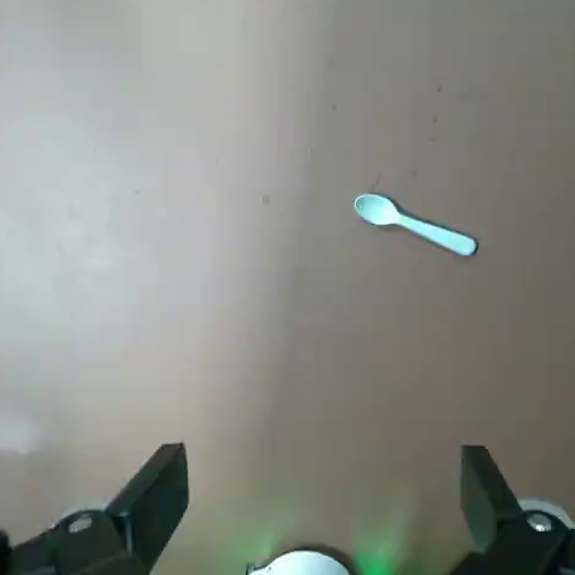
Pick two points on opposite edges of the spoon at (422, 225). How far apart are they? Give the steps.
Physical size ~ 15.8 cm
Edges: (354, 202), (475, 244)
Apparent size = sqrt((475 - 354)**2 + (244 - 202)**2) = 128 px
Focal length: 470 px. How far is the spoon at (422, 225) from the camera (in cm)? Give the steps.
Depth = focal length * physical size / apparent size = 470 * 15.8 / 128 = 58.0 cm
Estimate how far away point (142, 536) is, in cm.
11.1
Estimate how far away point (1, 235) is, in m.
0.603
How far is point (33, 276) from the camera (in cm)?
61.5
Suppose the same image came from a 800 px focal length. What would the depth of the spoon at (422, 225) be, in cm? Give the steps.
Depth = focal length * physical size / apparent size = 800 * 15.8 / 128 = 98.8 cm
